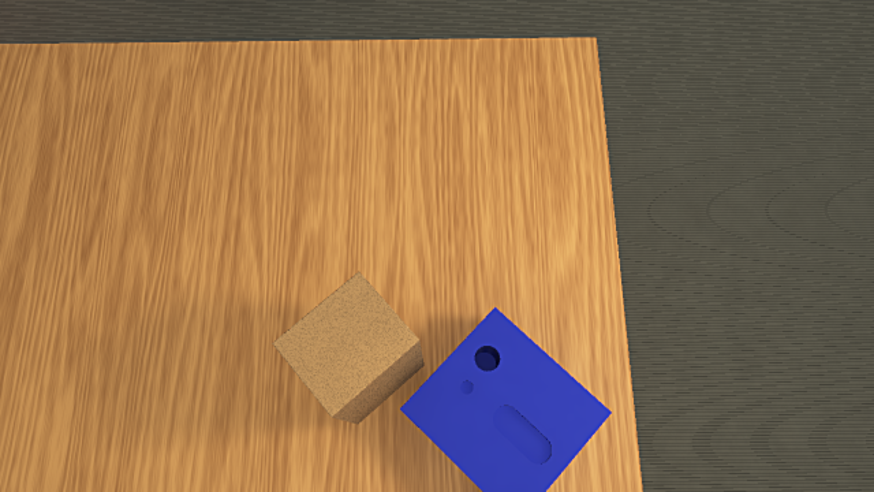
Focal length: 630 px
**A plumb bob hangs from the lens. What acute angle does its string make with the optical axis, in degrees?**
18 degrees

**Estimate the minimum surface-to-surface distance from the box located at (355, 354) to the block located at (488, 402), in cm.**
1.9 centimeters

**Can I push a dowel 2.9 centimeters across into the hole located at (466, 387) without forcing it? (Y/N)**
N

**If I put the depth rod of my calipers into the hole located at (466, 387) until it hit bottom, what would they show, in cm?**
0.4 centimeters

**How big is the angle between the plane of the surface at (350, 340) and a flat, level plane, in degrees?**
0 degrees

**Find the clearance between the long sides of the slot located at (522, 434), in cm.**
2.8 centimeters

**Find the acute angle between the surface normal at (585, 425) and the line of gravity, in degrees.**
0 degrees

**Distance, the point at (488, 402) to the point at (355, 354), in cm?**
17.0 centimeters

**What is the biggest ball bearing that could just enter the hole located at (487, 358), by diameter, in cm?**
2.7 centimeters

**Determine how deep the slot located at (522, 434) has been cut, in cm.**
0.5 centimeters

